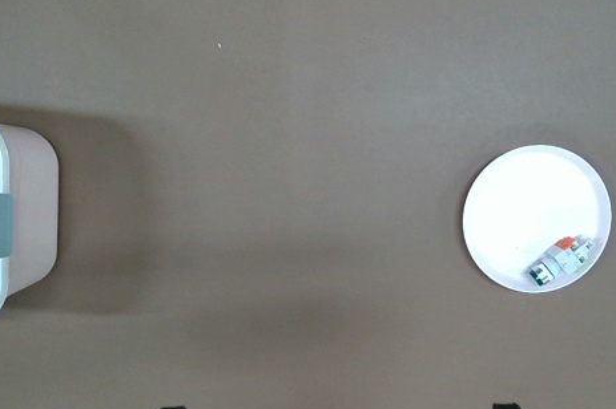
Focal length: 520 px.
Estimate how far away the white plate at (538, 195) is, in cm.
64.1
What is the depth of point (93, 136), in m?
0.644
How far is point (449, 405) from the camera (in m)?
0.686
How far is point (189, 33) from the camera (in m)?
0.627
